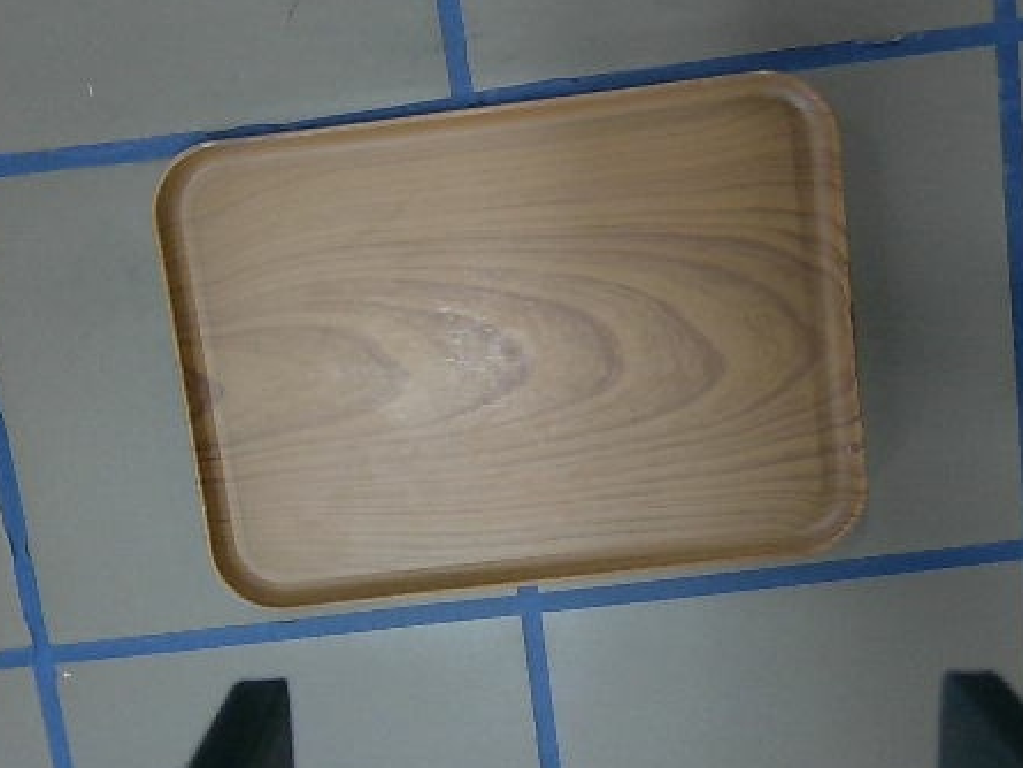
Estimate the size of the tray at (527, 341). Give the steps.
Real size ≈ 30.9 cm
Opposite edges: (184, 388), (848, 305)
Apparent size = √((848 - 184)² + (388 - 305)²) = 669 px
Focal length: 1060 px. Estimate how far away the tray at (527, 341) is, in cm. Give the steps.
Distance = focal length × real size / apparent size = 1060 × 30.9 / 669 = 49.0 cm
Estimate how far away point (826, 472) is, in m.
0.497
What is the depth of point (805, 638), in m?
0.513
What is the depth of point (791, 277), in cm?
48.4
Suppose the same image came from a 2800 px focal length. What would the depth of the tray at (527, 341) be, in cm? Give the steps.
Distance = focal length × real size / apparent size = 2800 × 30.9 / 669 = 129.3 cm
